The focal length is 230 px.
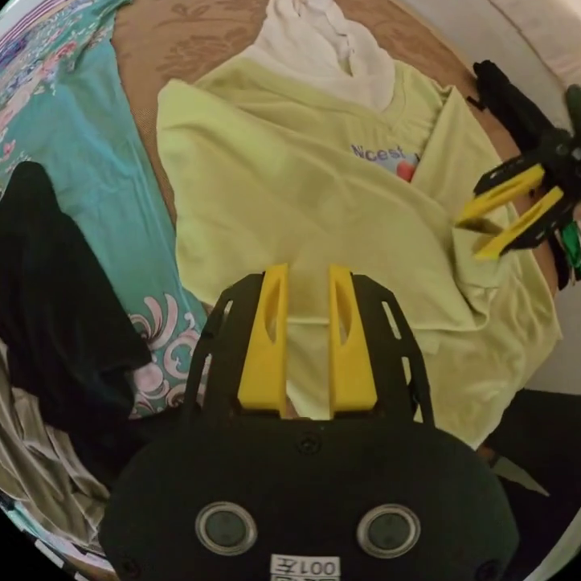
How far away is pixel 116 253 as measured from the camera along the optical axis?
176 millimetres

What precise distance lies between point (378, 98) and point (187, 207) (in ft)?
0.998

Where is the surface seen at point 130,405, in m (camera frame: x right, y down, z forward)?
(-0.144, 0.104, 0.162)

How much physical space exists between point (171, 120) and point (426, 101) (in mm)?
400

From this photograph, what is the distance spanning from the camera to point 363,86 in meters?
0.233

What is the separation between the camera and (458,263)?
200 millimetres

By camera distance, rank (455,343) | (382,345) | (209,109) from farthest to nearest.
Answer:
(455,343) > (209,109) > (382,345)

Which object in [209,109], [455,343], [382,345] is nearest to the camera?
[382,345]

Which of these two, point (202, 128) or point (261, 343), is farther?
point (202, 128)

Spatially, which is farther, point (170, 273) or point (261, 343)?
point (170, 273)

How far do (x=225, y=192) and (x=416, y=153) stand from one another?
260 millimetres

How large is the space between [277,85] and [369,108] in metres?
0.128

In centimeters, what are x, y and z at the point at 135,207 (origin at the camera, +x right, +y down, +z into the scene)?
(-15.1, -7.5, 18.2)

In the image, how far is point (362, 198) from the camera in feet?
0.673

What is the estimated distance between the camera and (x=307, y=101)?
0.223 meters

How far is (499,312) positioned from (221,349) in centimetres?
37.1

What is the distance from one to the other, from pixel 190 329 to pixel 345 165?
213mm

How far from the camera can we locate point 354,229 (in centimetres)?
20.3

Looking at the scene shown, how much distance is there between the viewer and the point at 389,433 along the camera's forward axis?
0.049m

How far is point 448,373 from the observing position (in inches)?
8.62

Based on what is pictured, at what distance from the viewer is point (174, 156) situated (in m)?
0.166

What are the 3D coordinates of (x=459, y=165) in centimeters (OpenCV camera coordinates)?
(24.8, -18.2, 24.2)

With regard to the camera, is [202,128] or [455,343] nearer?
[202,128]
